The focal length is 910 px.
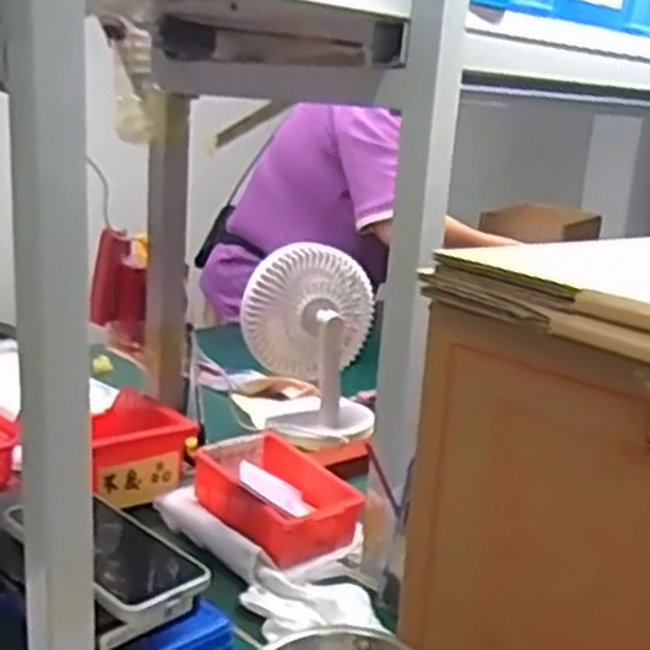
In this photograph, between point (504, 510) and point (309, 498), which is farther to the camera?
point (309, 498)

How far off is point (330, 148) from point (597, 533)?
103.7cm

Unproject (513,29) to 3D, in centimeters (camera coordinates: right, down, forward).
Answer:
(14.9, -23.4, 72.9)

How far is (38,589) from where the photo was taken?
52.0 centimetres

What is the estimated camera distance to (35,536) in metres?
0.512

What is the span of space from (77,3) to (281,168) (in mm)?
1079

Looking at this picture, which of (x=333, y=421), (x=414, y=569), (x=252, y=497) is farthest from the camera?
(x=333, y=421)

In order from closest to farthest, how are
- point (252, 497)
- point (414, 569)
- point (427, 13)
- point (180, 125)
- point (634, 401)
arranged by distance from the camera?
point (634, 401) < point (414, 569) < point (427, 13) < point (252, 497) < point (180, 125)

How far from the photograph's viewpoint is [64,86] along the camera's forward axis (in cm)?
45.2

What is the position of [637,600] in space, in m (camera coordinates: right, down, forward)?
(0.161, 0.142, 0.464)

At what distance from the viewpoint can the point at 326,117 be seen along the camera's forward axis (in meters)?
1.439

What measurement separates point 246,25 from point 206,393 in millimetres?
398

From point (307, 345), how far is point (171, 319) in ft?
0.632

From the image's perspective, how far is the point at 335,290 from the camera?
1.039 meters

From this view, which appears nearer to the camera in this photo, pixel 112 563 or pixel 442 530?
pixel 442 530

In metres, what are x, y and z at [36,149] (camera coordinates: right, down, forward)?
(-0.145, -0.088, 0.456)

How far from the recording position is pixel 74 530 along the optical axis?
521 millimetres

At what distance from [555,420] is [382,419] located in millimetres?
248

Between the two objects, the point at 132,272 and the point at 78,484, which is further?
the point at 132,272

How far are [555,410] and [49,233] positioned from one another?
280mm

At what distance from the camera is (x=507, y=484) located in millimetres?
514

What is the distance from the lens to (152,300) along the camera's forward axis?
0.911 meters

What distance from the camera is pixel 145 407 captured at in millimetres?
956
